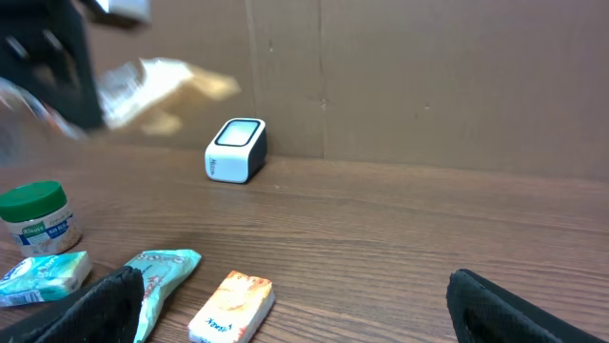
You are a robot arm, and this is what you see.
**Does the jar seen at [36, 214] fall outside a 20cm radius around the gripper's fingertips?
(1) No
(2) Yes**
(2) Yes

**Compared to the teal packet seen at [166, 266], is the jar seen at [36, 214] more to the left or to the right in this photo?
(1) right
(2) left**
(2) left

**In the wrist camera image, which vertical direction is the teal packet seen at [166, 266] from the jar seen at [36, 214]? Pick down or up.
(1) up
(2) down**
(2) down

